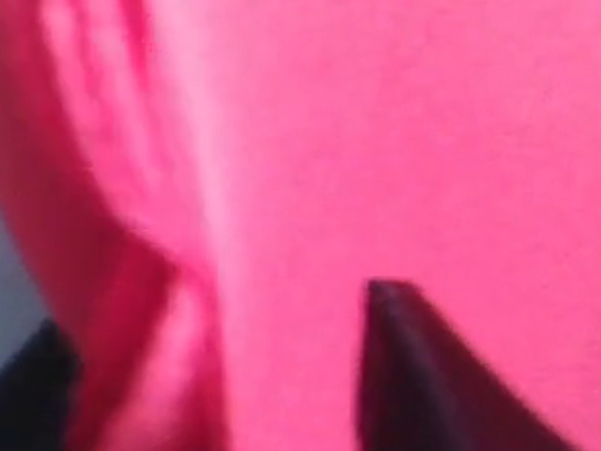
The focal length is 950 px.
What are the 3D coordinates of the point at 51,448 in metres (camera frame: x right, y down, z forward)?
(-0.020, 0.018, 0.081)

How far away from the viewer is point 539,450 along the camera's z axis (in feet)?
0.280

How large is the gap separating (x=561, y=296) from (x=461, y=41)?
59 mm

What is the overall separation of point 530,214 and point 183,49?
0.237ft

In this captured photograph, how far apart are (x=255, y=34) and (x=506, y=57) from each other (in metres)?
0.044

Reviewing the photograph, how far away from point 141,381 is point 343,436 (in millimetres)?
25

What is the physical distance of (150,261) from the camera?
0.379 feet

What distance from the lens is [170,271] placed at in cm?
11.4

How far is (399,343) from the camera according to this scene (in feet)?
0.331

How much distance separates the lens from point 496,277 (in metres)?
0.163

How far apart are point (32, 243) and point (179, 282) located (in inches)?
0.76

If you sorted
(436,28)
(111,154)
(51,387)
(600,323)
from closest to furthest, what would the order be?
(51,387) → (111,154) → (436,28) → (600,323)

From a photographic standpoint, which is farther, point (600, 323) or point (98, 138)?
point (600, 323)

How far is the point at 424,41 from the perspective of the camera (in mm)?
133

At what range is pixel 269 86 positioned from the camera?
0.122 m

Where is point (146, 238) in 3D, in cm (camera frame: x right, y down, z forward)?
(-1.9, 0.2, 11.7)

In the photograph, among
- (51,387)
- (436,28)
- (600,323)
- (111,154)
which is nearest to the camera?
(51,387)

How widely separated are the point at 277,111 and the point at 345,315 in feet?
0.103

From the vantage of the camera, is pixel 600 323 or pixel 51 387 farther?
pixel 600 323

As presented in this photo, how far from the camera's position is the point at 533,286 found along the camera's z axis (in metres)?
0.169

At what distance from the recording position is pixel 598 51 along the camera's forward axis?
0.505 ft

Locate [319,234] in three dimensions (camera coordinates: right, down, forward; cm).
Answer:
(0.3, 0.1, 13.7)
